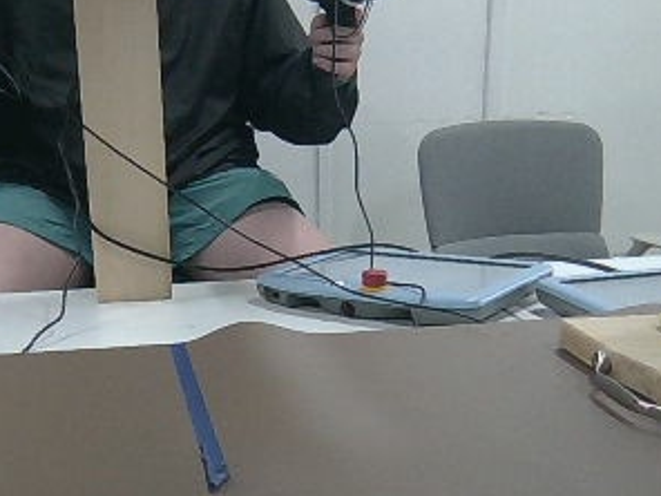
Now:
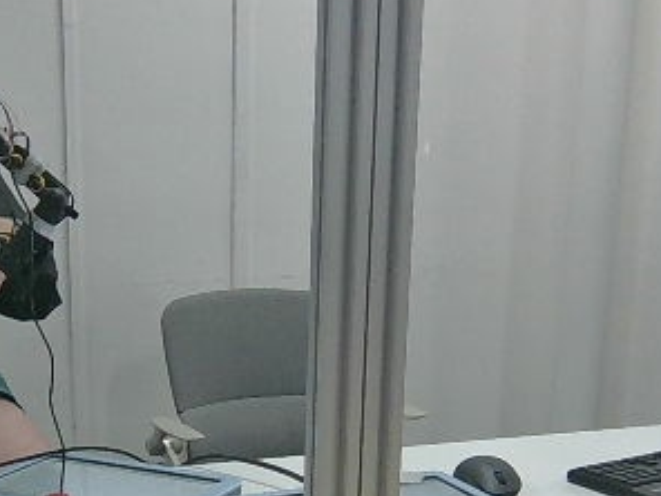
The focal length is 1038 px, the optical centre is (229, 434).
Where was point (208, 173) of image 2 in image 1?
[464, 1]
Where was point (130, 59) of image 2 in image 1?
out of view
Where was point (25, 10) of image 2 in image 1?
out of view
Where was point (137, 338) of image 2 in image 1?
[383, 179]
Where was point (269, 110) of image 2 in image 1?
out of view
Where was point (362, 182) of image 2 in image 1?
out of view
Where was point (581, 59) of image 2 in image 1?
out of view
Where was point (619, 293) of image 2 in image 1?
out of view
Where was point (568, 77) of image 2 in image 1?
out of view
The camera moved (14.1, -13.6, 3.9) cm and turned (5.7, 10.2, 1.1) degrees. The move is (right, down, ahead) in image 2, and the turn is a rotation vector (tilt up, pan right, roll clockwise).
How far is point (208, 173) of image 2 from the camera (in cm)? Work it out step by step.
Match in image 1: (464, 1)
Lens distortion: small
Without the rotation = (464, 1) rotated by (-5.7, -10.2, -1.1) degrees = (264, 124)
Disparity in x = 264 - 208 = 56 px
Pixels from centre = 264 - 229 = 35 px
Depth = (focal length * move right - pixels from centre * move ahead) / disparity = (1038 * 14.1 - 35 * 3.9) / 56 = (14635.8 - 136.5) / 56 = 14499.3 / 56 = 258.9 cm
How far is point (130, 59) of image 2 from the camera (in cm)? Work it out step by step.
Match in image 1: out of view, so can't triangulate
Estimated depth ≈ 248.1 cm
